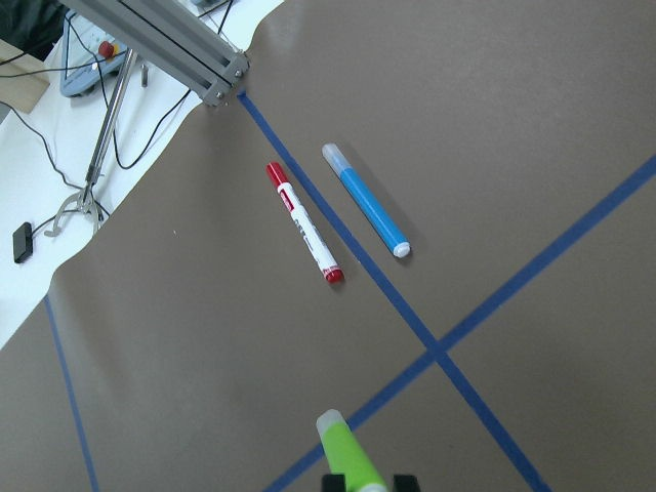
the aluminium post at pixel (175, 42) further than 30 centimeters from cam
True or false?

true

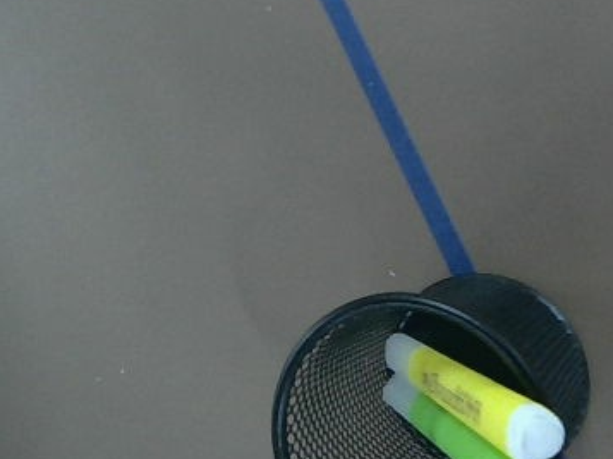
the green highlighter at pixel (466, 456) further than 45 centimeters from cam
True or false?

false

